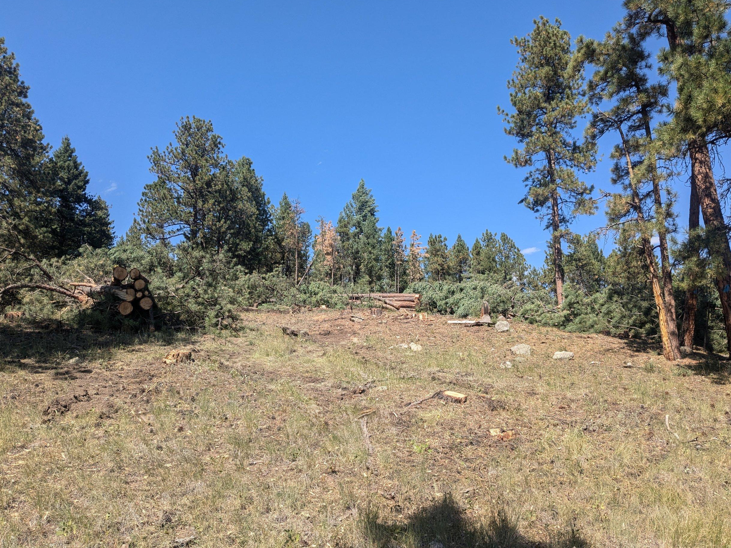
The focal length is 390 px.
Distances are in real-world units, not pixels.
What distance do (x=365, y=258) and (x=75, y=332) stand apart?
1467 inches

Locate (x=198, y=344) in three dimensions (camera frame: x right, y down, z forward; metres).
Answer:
(-4.45, 1.88, 10.36)

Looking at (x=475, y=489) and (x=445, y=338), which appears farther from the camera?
(x=445, y=338)

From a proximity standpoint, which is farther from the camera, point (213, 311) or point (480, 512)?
point (213, 311)

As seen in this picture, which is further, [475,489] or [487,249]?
[487,249]

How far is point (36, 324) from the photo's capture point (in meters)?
10.1

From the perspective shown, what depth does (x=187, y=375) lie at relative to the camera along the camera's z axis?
749cm

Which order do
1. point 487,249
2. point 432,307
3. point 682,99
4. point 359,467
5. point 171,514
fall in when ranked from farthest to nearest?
point 487,249 → point 432,307 → point 682,99 → point 359,467 → point 171,514

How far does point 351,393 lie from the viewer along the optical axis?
6.84 meters

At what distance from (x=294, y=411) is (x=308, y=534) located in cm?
271

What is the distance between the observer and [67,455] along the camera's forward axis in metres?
4.38

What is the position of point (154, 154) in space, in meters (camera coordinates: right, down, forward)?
(-14.56, -8.21, 27.04)

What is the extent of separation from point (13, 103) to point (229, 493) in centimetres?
2003

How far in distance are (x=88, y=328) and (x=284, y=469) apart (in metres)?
8.96

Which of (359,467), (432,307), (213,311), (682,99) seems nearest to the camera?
(359,467)

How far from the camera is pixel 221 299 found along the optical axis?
41.4 ft

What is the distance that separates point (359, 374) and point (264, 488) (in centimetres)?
436

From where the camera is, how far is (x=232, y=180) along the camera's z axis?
3179 cm

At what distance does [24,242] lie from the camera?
55.1 feet

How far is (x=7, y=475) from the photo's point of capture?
396 cm

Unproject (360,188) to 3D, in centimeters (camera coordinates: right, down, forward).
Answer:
(-63, -1095, 5021)

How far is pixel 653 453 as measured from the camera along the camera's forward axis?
468 cm

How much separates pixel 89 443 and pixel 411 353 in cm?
731
